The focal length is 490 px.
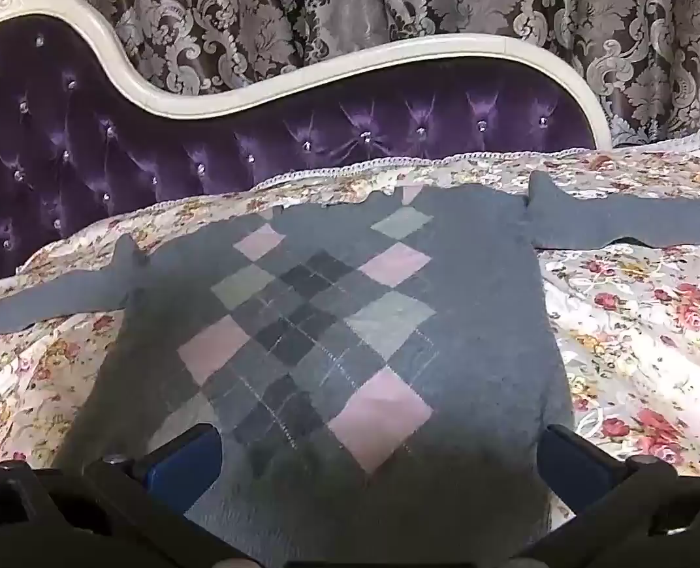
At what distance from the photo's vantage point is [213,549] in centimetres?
6.0

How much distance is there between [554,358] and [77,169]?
798 millimetres

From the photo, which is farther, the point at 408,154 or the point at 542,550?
the point at 408,154

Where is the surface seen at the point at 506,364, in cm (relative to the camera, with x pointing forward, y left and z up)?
(27.3, -9.2, -4.7)

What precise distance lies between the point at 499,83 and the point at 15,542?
75.4cm

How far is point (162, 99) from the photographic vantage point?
0.750 metres

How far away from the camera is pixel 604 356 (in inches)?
11.80

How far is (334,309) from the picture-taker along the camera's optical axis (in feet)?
1.220

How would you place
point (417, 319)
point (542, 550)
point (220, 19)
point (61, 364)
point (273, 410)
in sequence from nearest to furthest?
point (542, 550) → point (273, 410) → point (417, 319) → point (61, 364) → point (220, 19)

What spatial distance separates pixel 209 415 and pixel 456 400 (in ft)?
0.508

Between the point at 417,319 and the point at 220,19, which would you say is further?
the point at 220,19

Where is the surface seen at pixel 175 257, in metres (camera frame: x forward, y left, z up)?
(0.526, 0.197, 0.032)

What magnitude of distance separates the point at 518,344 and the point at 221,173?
61.5 cm

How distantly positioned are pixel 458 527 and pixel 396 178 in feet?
1.669

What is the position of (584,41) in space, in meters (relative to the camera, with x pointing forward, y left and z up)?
(0.642, -0.363, 0.396)

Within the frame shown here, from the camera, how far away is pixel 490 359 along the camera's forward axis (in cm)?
28.0

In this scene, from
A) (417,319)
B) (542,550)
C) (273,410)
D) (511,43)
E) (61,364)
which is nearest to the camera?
(542,550)

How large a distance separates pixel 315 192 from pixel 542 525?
53.3cm

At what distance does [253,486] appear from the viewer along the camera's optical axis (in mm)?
233

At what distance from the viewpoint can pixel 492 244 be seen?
1.362 feet

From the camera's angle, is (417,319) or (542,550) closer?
(542,550)

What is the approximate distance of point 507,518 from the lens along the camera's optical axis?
0.188 meters

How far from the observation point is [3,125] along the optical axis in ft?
2.154
